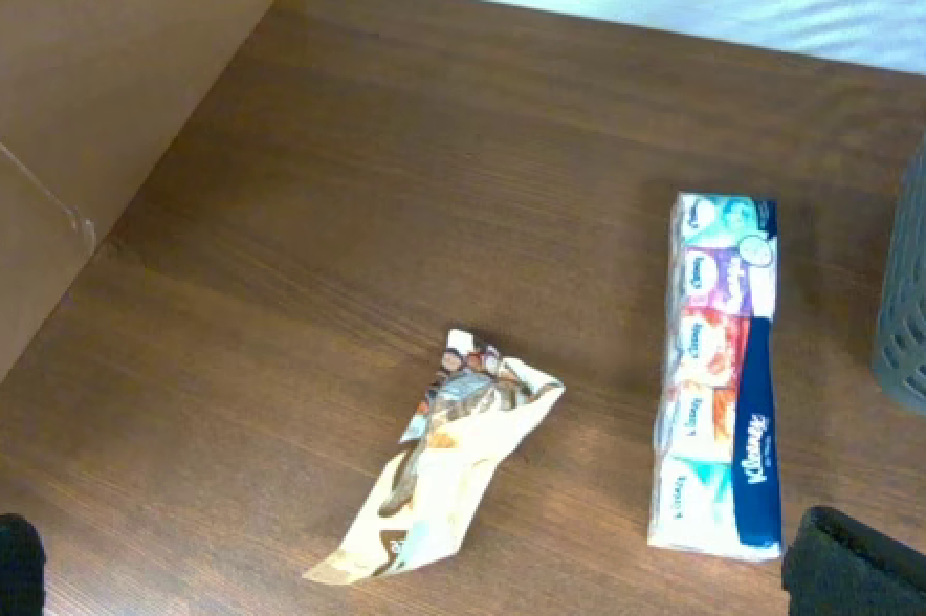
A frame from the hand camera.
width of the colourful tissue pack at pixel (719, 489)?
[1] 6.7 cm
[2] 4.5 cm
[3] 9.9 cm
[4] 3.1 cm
1
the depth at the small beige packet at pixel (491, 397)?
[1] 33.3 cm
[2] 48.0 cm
2
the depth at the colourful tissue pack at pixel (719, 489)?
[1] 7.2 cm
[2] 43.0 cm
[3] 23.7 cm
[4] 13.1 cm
2
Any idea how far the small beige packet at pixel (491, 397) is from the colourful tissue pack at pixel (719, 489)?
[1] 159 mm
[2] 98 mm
1
